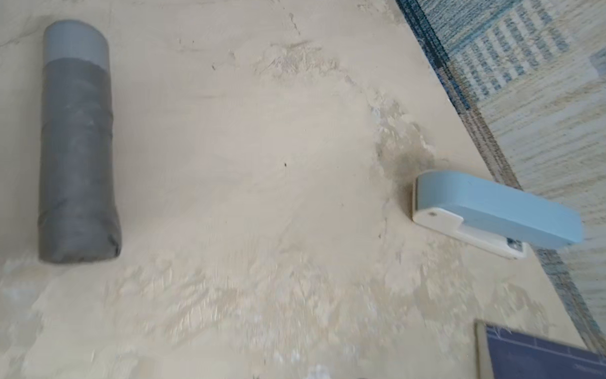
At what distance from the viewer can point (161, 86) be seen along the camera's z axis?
0.258m

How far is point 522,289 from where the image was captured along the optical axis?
1.291ft

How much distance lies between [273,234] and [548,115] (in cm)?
33.1

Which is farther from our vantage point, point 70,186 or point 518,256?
point 518,256

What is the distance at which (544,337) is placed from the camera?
0.387 metres

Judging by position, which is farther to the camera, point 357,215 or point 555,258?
point 555,258

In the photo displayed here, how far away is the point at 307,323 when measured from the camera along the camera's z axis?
0.861 feet

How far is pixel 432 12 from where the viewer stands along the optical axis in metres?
0.458

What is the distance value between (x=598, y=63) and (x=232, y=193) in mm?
362

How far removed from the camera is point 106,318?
0.638 feet

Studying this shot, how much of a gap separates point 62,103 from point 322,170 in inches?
8.20

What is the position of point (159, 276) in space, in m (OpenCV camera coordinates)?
(-0.100, 0.056, 0.218)

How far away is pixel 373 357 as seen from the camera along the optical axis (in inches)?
11.11

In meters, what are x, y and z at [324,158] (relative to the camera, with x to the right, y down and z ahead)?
(0.017, -0.026, 0.316)

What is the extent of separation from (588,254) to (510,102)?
0.177 meters

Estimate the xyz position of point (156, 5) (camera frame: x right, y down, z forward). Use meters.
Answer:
(-0.126, -0.147, 0.276)

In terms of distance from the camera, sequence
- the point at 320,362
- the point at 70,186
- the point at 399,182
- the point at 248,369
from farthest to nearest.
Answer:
the point at 399,182
the point at 320,362
the point at 248,369
the point at 70,186

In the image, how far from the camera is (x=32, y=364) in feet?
0.551

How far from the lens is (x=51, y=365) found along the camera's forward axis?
17.3cm

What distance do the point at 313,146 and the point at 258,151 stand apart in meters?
0.055

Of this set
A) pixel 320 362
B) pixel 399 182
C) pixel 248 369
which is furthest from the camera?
pixel 399 182

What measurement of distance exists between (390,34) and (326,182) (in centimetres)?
20.3

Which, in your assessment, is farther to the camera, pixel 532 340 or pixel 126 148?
pixel 532 340
